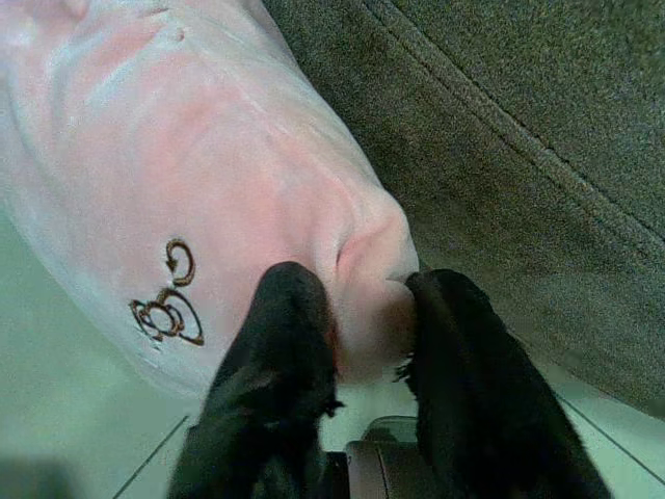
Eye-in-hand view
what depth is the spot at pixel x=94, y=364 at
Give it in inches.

17.3 in

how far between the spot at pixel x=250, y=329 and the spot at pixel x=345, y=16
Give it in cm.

10.6 cm

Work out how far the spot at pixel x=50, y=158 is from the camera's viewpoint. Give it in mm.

144 mm

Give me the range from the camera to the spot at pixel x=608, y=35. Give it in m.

0.099 m

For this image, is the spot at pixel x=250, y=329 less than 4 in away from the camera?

Yes

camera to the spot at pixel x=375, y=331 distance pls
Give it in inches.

3.6 in

